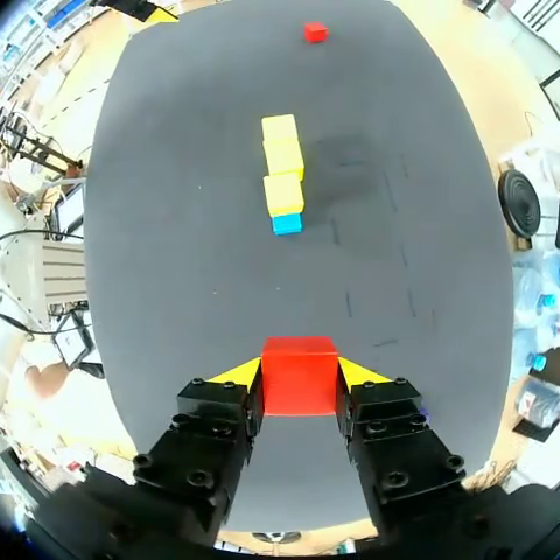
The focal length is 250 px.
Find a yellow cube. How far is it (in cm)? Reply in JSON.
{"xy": [284, 193], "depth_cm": 20.1}
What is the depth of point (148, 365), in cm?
27.5
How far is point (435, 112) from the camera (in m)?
0.300
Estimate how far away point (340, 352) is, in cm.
29.1
